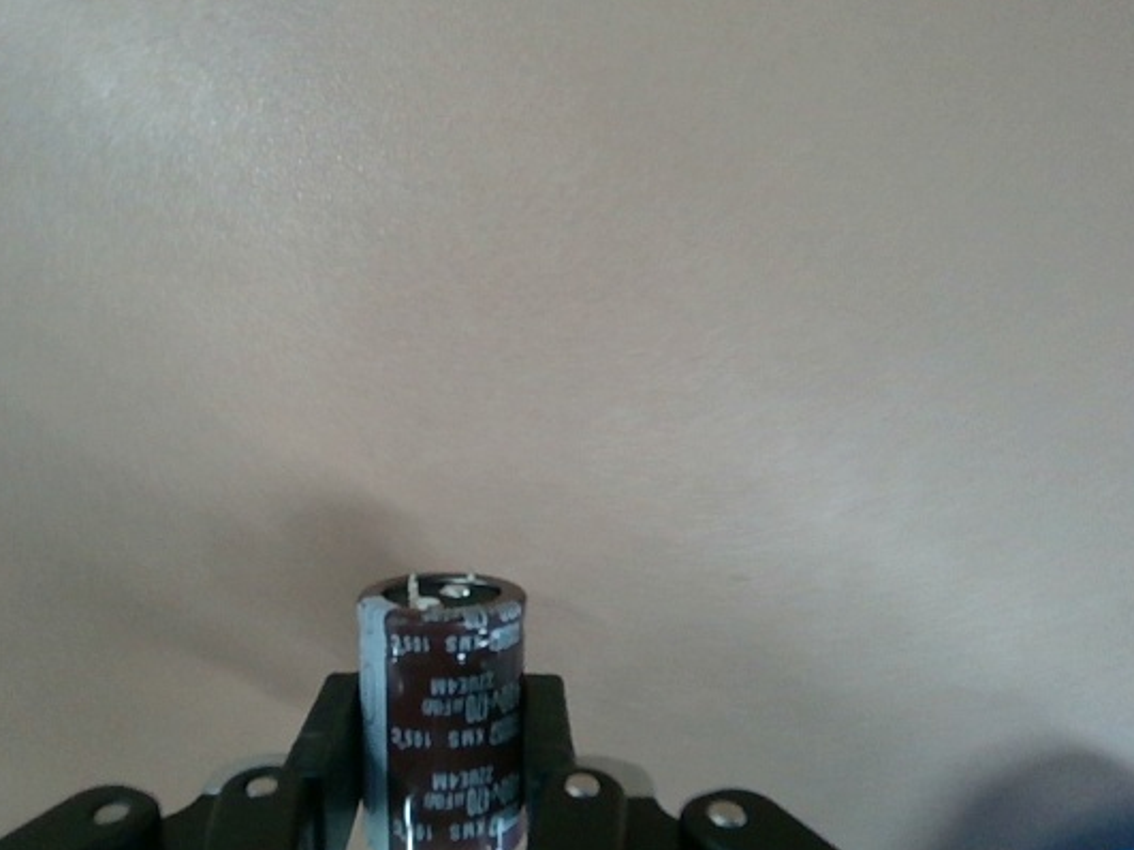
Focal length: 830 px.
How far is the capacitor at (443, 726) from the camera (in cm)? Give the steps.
Physical size ≈ 2.6 cm
Edge pixels: (364, 726), (520, 726)
Size in pixels = 520 − 364 = 156 px
Depth = focal length × physical size / size in pixels = 830 × 2.6 / 156 = 13.8 cm
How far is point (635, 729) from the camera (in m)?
0.200
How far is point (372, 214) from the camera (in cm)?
18.3
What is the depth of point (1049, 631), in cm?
20.6
